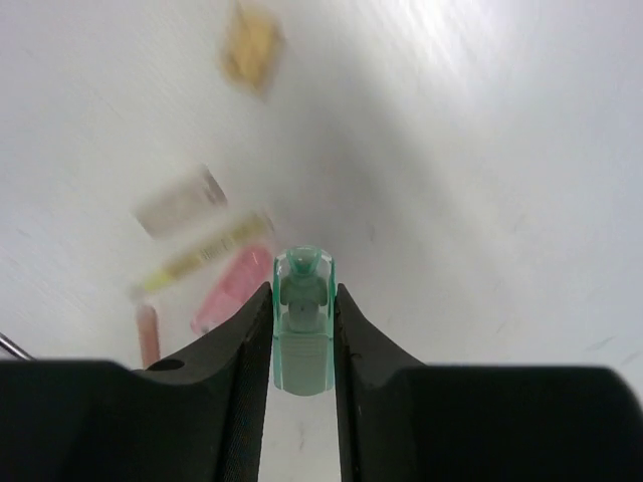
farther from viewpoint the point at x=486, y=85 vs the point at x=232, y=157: The point at x=232, y=157.
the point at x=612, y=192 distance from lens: 0.207m.
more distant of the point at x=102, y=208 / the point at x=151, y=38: The point at x=102, y=208.
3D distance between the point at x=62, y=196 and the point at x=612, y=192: 0.321m.
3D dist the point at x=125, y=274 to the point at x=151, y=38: 0.154m.
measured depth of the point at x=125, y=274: 0.272m.
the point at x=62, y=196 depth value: 0.247m.
